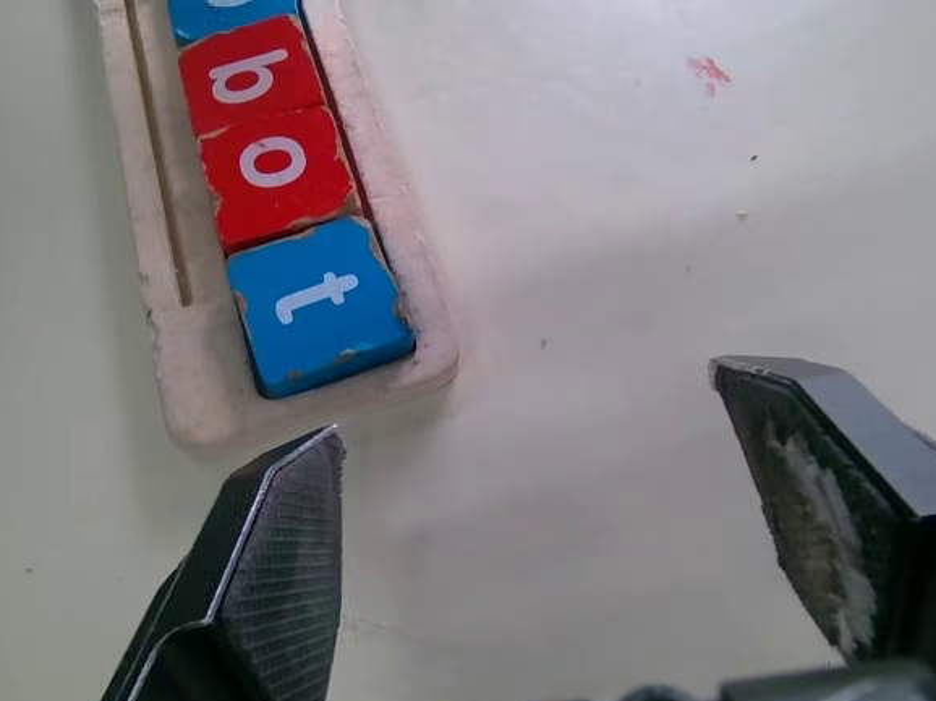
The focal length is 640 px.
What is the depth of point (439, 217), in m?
0.150
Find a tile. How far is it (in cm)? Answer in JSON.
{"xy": [248, 73], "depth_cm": 14.4}
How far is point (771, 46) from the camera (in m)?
0.176
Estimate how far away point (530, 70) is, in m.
0.169
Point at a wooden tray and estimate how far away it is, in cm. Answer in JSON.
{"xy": [216, 413], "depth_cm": 12.5}
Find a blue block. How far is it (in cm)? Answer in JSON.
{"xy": [318, 295], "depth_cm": 12.7}
